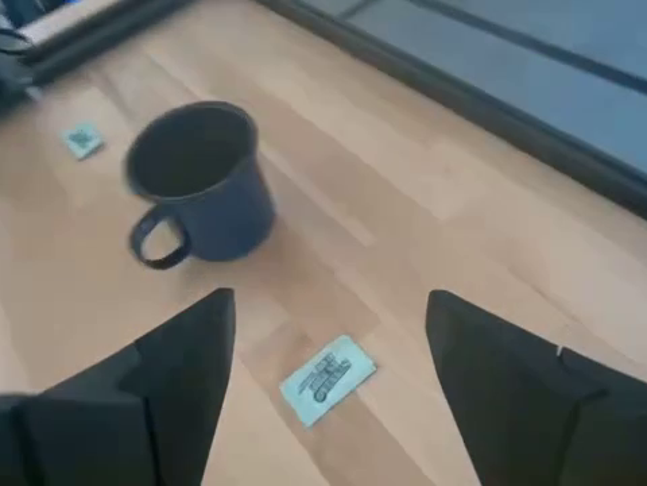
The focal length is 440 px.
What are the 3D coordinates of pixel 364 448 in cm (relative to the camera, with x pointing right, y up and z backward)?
(2.5, -12.6, -27.1)

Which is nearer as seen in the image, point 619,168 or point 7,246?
point 619,168

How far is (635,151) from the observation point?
1454 millimetres

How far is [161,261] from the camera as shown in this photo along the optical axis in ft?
1.115

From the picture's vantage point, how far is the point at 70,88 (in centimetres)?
55.2

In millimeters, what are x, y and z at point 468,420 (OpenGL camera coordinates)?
(28, -35, -87)

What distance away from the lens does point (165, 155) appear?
0.347m

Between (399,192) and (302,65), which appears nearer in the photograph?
(399,192)

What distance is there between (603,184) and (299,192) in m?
0.241

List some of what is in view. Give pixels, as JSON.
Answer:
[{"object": "black mug", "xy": [197, 182]}]

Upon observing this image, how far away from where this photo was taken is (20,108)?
543 millimetres

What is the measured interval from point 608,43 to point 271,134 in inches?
74.30

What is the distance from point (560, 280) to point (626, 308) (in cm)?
4.1

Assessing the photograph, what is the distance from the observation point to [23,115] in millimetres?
535

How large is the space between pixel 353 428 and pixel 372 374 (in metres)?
0.037

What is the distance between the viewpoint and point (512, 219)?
0.353 meters

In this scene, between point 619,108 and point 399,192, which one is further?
point 619,108

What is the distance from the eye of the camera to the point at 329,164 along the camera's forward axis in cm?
41.4
